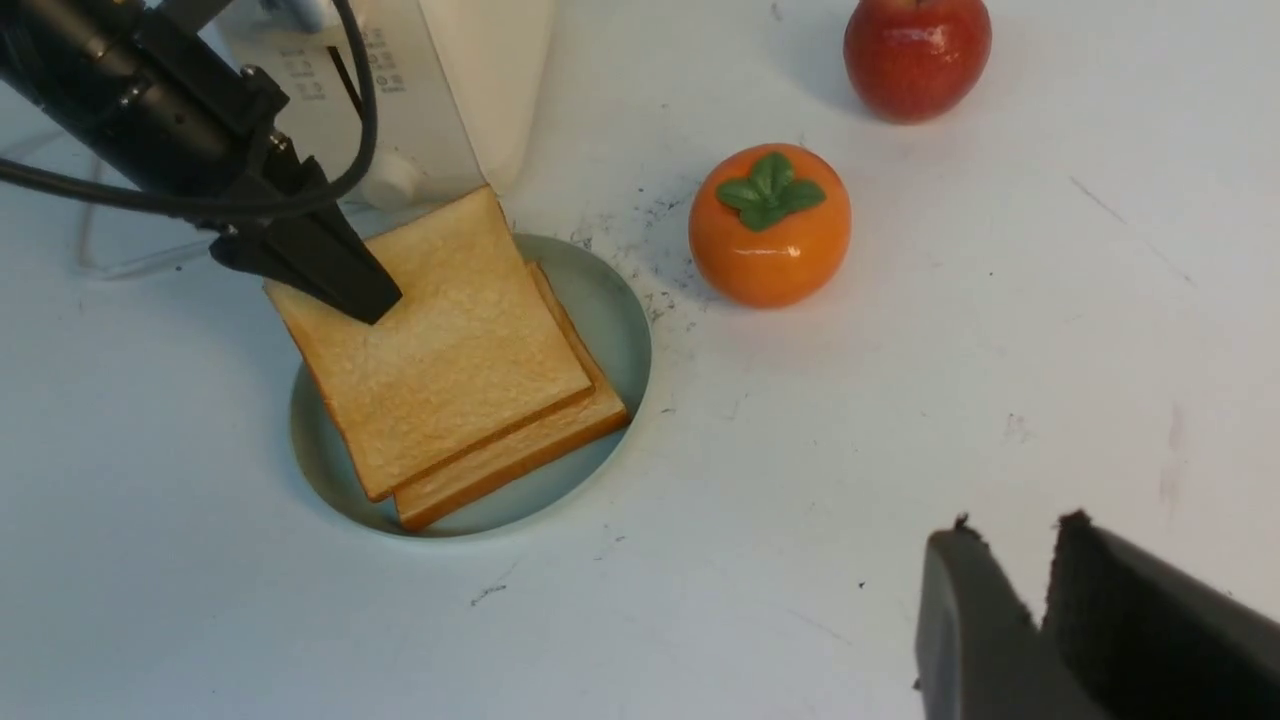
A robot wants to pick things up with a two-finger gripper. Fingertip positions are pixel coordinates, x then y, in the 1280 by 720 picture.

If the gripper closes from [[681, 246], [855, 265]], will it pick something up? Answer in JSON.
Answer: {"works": true}

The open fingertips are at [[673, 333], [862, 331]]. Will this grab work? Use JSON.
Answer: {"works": false, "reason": "misses"}

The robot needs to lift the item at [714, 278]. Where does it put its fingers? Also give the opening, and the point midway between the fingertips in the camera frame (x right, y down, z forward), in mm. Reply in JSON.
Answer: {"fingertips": [[683, 243], [859, 228]], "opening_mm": 90, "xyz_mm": [57, -72, 466]}

